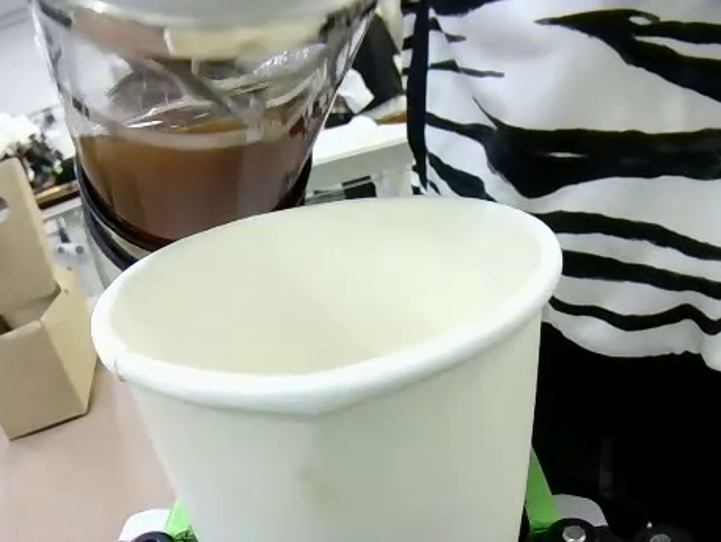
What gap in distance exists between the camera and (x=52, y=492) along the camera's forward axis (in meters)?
0.346

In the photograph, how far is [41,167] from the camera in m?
1.943

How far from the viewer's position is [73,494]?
34.1 cm

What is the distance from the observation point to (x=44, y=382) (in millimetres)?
421

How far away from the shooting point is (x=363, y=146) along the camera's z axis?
1.559m

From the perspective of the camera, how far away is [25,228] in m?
0.467

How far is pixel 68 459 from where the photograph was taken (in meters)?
0.384

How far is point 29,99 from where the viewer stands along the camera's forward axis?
5.298 metres

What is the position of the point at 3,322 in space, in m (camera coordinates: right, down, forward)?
(-0.363, 0.048, 0.504)

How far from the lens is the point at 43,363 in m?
0.417
